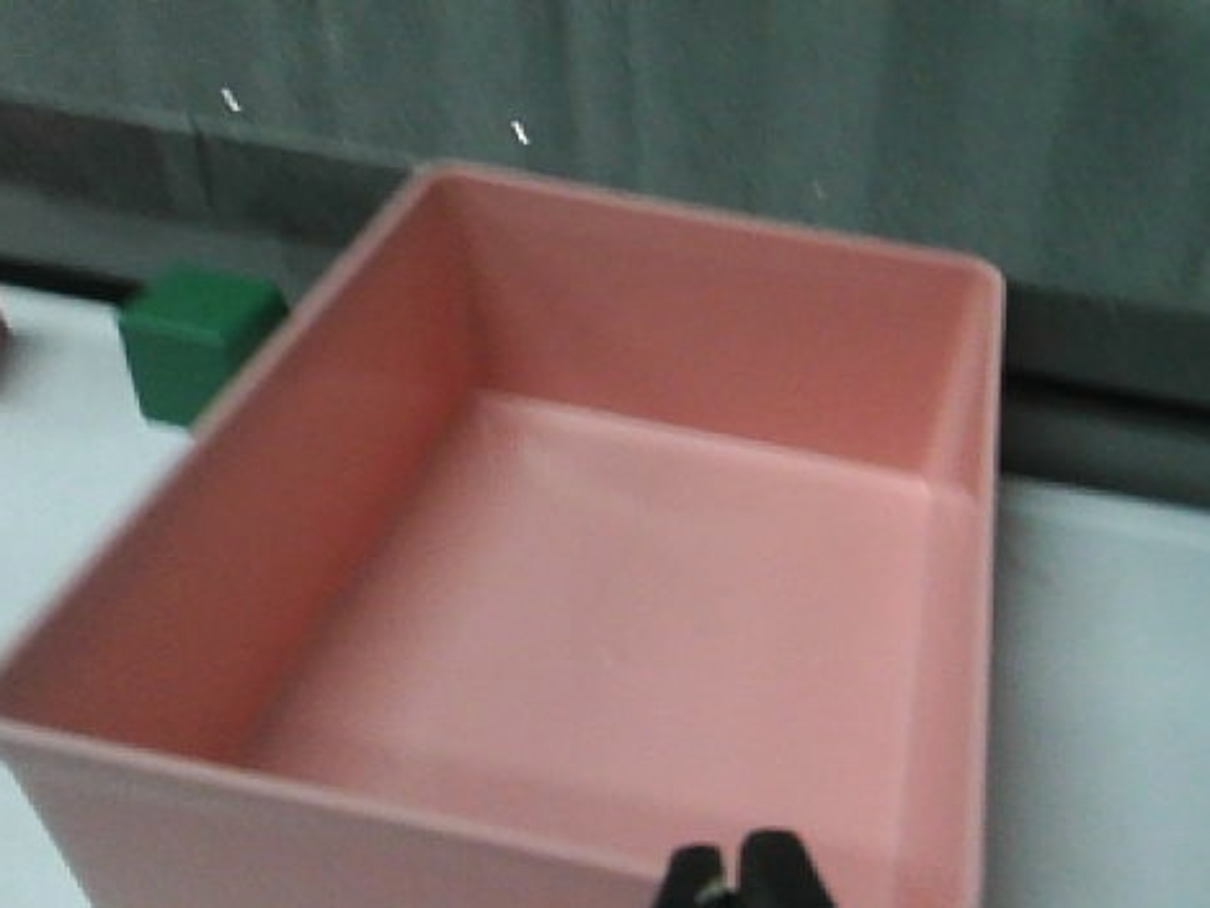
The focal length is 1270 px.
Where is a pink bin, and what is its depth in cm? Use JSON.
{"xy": [566, 561], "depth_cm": 50.9}
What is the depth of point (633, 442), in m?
0.574
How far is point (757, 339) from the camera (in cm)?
54.8
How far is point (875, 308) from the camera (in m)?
0.530
